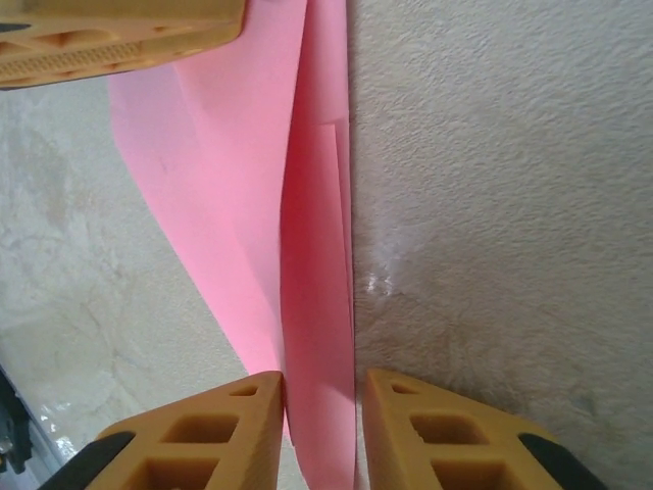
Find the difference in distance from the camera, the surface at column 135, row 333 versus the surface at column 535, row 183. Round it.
About 10 cm further away.

